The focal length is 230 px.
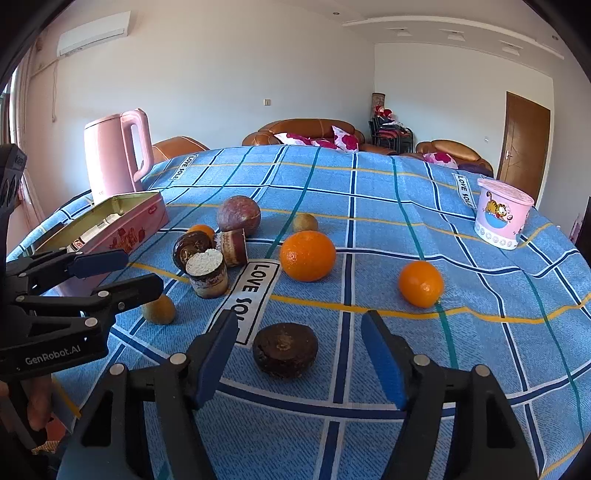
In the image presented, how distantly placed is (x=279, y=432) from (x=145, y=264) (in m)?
0.21

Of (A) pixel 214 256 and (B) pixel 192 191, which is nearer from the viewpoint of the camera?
(A) pixel 214 256

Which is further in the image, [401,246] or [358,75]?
[358,75]

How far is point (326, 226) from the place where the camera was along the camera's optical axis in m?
0.27

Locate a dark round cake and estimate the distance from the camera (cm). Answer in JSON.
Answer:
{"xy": [284, 349], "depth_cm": 11.2}

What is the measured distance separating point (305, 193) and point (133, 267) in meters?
0.27

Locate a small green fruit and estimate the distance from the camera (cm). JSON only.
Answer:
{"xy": [305, 223], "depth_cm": 24.5}

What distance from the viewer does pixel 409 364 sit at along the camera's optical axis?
0.220 feet

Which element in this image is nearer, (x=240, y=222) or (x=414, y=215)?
(x=240, y=222)

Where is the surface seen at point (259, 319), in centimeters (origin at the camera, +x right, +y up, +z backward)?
(-2.8, -4.7, -15.7)

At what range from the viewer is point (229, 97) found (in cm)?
206.3

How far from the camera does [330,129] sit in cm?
284.1

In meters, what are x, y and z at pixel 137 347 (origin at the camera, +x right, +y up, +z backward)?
(-0.118, -0.068, -0.125)

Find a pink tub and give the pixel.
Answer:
(502, 214)

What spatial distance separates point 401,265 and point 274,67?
3.14 m

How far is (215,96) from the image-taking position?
76.71 inches

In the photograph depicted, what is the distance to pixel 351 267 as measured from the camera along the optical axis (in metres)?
0.20

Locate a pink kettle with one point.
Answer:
[113,155]

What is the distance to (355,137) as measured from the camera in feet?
9.66

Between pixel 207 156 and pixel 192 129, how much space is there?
6.839 feet

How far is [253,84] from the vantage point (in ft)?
7.04
